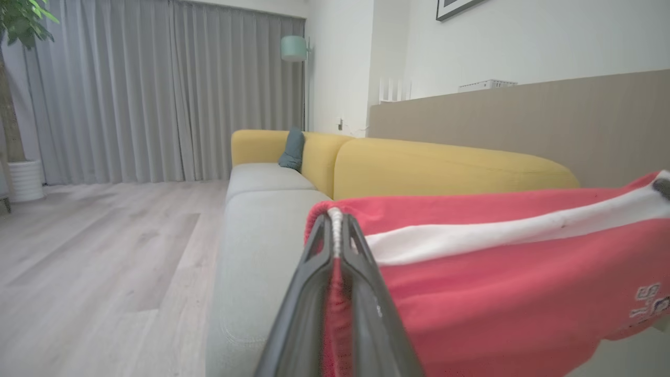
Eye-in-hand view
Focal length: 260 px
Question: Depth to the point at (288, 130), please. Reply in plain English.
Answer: The depth is 3.54 meters.

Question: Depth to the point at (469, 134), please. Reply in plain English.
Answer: The depth is 1.00 meters.

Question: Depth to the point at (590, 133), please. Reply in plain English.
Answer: The depth is 0.63 meters.

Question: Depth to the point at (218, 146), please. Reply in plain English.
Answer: The depth is 3.31 meters.

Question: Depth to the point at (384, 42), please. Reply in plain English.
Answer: The depth is 1.69 meters.

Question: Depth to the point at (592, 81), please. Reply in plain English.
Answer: The depth is 0.62 meters.

